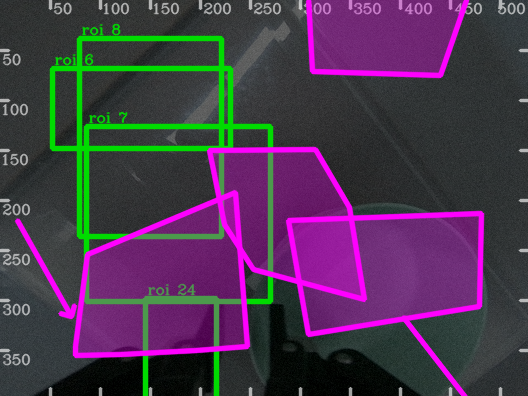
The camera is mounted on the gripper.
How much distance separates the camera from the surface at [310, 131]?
approximately 17.9 cm

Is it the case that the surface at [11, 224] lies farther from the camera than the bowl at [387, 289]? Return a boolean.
false

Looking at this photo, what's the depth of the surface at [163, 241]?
approximately 18.4 cm

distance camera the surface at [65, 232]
approximately 17.8 cm

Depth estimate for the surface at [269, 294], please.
approximately 19.1 cm

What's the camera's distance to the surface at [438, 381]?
approximately 16.9 cm

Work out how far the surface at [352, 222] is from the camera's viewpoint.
approximately 19.2 cm

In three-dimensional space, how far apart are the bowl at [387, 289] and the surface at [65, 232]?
approximately 19.5 cm

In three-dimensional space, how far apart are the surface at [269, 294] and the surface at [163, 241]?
approximately 7.0 cm

